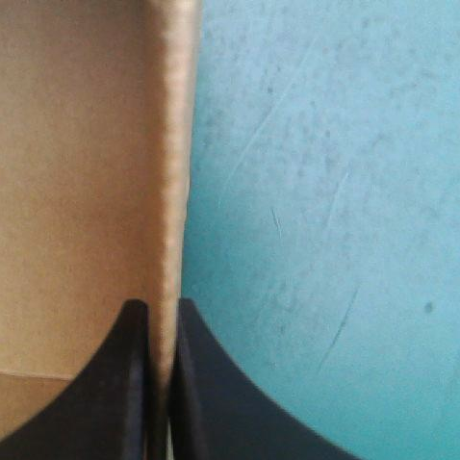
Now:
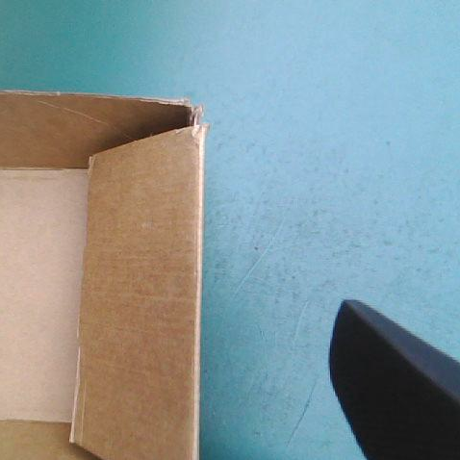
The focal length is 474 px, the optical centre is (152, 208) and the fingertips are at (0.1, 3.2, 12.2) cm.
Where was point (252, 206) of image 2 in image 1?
[263, 19]
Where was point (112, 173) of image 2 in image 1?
out of view
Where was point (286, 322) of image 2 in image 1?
[314, 205]
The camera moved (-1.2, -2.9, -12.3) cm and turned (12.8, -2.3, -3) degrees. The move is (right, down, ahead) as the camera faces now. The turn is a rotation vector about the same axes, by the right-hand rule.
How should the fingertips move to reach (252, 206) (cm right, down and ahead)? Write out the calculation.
Same point in image 1: (263, 19)
Lens distortion: small
Without the rotation = (263, 19) rotated by (-12.8, 2.3, 3) degrees = (283, 138)
Disparity in y = 138 - 206 = -68 px
Pixels from centre = 138 - 208 = -70 px
Depth = (focal length * move down - pixels from centre * move ahead) / disparity = (474 * (-2.9) - (-70) * (-12.3)) / (-68) = (-1374.6 - 861) / (-68) = -2235.6 / (-68) = 32.9 cm
Right of the camera = (x - centre x) * depth / focal length = (252 - 152) * 32.9 / 474 = 6.9 cm
Down from the camera = (y - centre y) * depth / focal length = (206 - 208) * 32.9 / 474 = -0.1 cm
Offset = (right, down, depth) - fingertips = (6.9, -0.1, 32.9) - (0.1, 3.2, 12.2) = (6.8, -3.3, 20.7) cm
If I closed now, would that point be between the fingertips? no
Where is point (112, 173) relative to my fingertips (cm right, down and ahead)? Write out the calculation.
Same point in image 1: out of view, so can't triangulate
Depth by eye: about 29.0 cm
Right of the camera = (x - centre x) * depth / focal length = (112 - 152) * 29.0 / 474 = -2.4 cm
Down from the camera = (y - centre y) * depth / focal length = (173 - 208) * 29.0 / 474 = -2.1 cm
Offset = (right, down, depth) - fingertips = (-2.4, -2.1, 29.0) - (0.1, 3.2, 12.2) = (-2.5, -5.3, 16.8) cm
If I closed now, would that point be between the fingertips? no
